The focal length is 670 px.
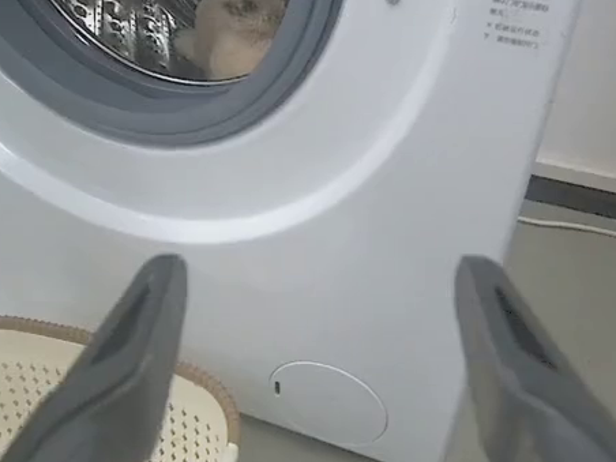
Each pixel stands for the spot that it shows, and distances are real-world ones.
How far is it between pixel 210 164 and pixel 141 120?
0.064 m

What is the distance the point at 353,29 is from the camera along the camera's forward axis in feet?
1.351

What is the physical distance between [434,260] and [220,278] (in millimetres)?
187

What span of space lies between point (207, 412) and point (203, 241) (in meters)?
0.145

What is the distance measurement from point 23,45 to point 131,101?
9.6cm

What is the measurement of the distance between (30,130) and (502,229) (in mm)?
392

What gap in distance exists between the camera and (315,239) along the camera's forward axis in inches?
19.47

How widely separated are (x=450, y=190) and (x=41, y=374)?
0.417 metres

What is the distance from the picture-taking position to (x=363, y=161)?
17.84 inches

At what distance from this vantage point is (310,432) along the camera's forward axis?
0.642 m

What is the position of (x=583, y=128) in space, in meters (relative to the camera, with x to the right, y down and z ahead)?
(0.383, -0.142, 0.927)

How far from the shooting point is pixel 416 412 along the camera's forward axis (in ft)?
1.869

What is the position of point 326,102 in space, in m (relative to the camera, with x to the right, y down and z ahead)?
(0.012, -0.086, 0.447)

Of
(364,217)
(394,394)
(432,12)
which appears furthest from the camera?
(394,394)

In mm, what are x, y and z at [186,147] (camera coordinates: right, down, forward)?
(-95, -65, 518)

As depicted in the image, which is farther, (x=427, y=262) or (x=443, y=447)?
(x=443, y=447)

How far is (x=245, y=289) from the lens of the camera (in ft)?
1.821

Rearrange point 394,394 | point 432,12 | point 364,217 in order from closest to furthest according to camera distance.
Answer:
point 432,12 → point 364,217 → point 394,394

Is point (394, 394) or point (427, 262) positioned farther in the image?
point (394, 394)

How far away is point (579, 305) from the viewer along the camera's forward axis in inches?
33.31

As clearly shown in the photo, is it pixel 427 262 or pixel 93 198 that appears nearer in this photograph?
pixel 427 262

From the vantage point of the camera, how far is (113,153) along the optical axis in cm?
54.4

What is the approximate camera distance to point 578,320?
2.712 ft
